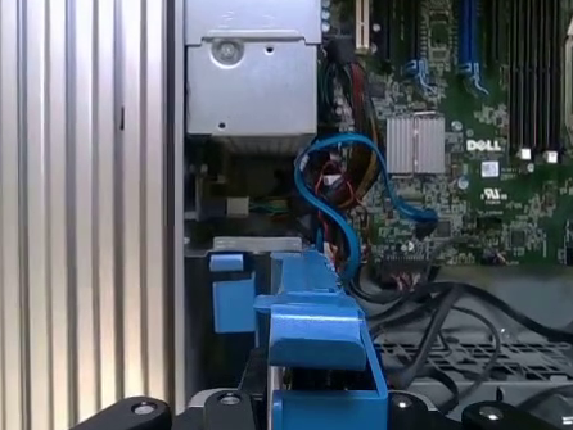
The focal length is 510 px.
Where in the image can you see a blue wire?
(378, 152)

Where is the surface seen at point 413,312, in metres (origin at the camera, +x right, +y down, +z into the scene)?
(0.098, 0.076, 0.400)

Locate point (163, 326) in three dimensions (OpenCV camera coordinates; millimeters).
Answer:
(-96, 87, 394)

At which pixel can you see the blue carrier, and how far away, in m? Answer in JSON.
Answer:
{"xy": [328, 410], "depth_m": 0.101}

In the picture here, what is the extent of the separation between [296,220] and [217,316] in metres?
0.11

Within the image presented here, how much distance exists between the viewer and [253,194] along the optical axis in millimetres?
381

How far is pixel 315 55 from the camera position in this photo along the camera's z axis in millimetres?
243

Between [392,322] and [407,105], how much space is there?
168 millimetres

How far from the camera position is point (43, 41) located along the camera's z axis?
38.7 cm

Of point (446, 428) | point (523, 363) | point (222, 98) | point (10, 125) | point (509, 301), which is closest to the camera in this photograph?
point (446, 428)

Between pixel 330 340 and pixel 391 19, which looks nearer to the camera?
pixel 330 340

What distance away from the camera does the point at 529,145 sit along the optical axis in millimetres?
392

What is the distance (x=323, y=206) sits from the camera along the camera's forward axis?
0.29m

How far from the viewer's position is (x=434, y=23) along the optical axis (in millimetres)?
389

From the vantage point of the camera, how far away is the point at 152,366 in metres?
0.39

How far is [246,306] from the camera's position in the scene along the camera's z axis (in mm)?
254

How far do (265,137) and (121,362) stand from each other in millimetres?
239

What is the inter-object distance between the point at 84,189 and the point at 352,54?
0.23 m
